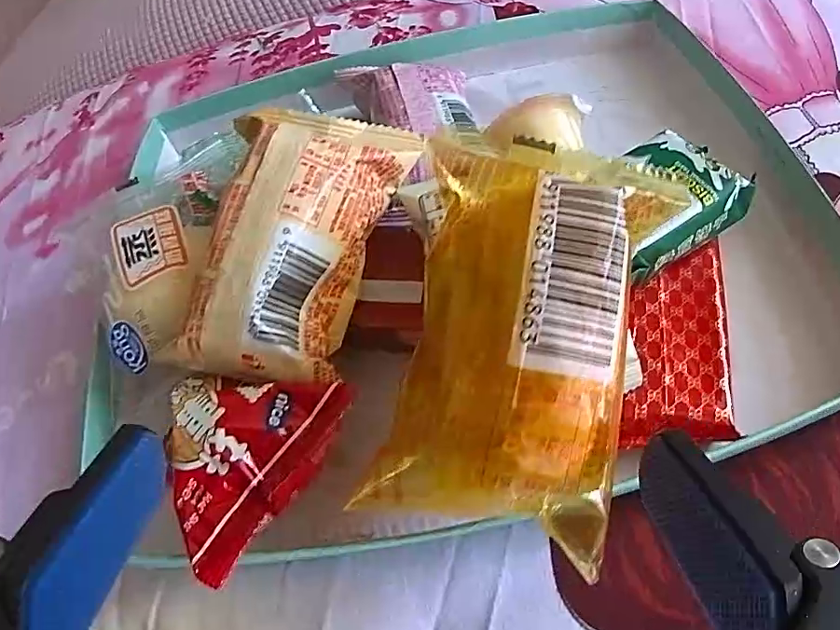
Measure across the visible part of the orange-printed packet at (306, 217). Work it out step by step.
Real size ~ 8.6 cm
Endpoints: (264, 376), (334, 117)
Size in pixels = sqrt((334 - 264)**2 + (376 - 117)**2) = 268 px
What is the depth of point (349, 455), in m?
0.189
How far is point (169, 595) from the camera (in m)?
0.169
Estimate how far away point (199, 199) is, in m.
0.206
